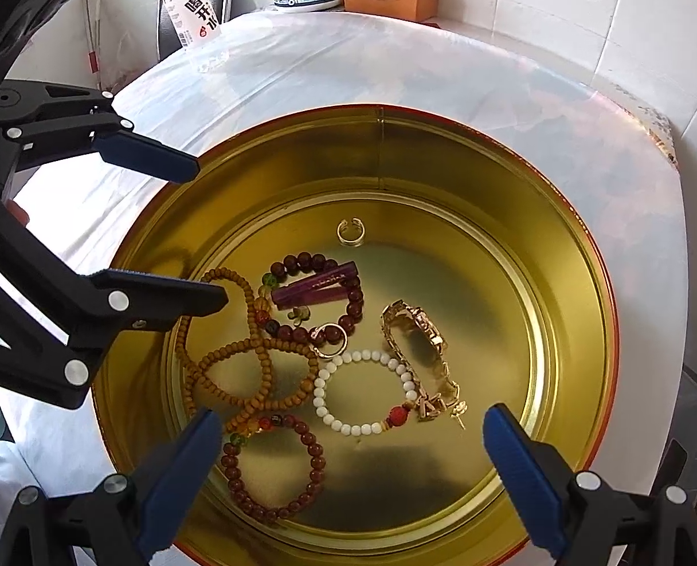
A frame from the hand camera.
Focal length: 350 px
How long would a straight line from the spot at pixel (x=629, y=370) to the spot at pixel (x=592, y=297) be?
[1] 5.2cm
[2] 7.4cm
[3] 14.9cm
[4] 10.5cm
[4]
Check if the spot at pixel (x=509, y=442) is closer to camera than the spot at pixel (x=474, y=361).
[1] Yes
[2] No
[1]
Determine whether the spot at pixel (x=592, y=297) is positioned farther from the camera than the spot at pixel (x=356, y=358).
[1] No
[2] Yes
[1]
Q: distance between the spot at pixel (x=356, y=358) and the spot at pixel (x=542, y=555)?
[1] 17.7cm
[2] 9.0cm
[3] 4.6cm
[1]
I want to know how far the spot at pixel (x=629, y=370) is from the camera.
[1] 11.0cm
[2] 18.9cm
[2]
